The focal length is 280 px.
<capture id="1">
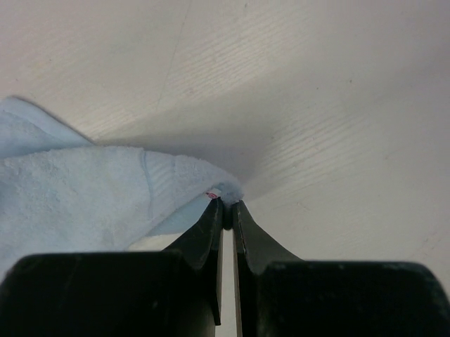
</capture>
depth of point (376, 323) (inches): 1.1
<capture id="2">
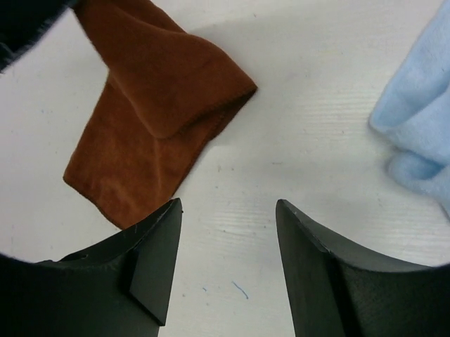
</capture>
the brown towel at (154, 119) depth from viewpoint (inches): 10.0
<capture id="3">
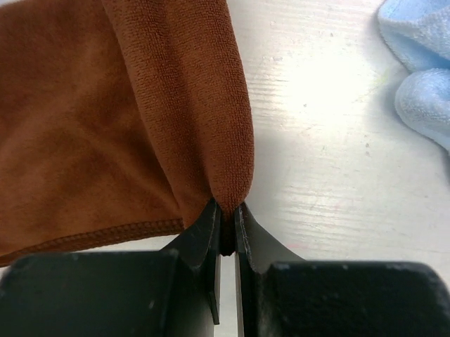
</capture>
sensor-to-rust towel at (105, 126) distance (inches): 6.5
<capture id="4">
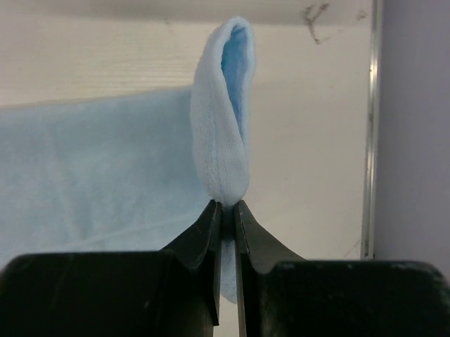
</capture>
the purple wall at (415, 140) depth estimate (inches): 15.2
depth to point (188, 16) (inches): 11.1
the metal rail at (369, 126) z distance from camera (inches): 15.6
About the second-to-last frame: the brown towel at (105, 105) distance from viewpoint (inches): 6.4
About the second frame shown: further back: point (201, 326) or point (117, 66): point (201, 326)
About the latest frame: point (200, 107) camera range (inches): 5.4
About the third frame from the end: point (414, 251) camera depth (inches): 9.3
